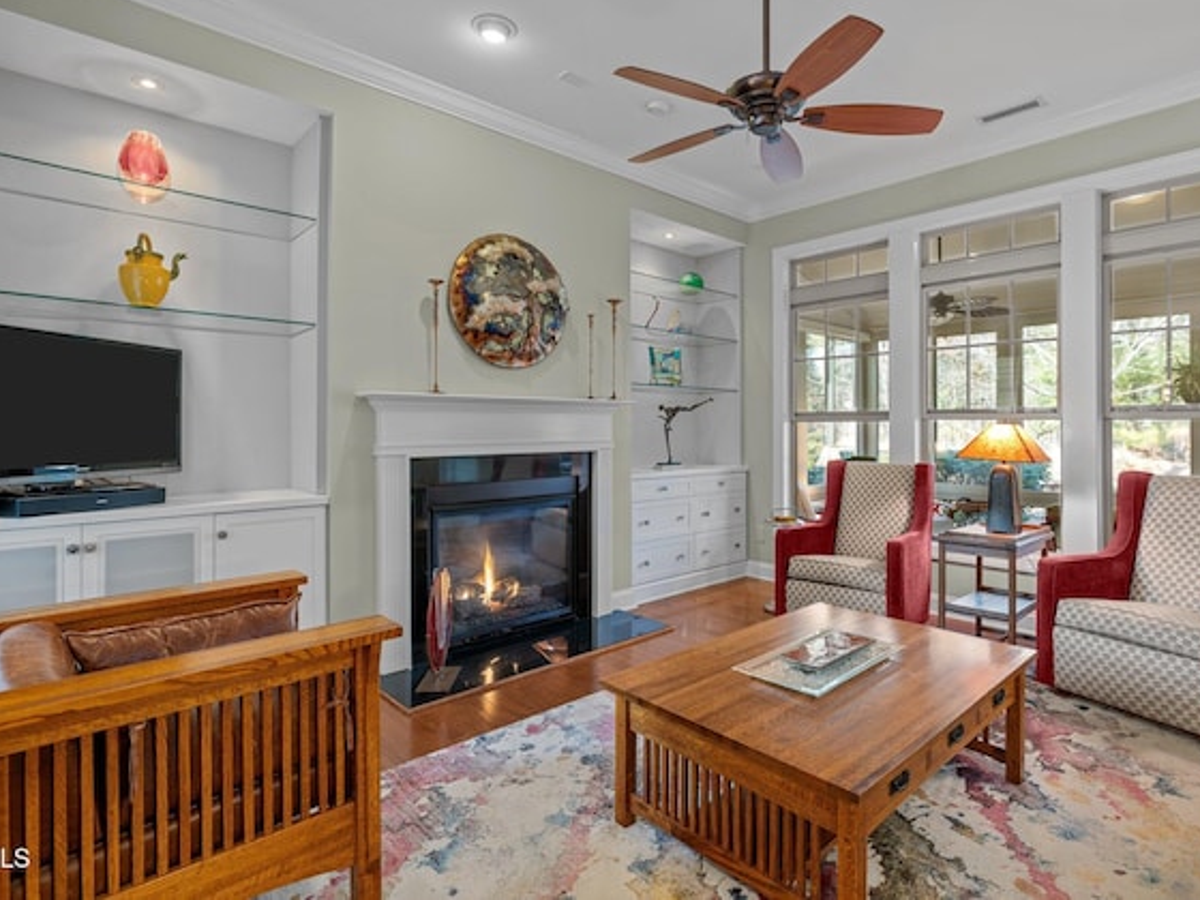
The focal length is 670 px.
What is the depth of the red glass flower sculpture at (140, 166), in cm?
289.8
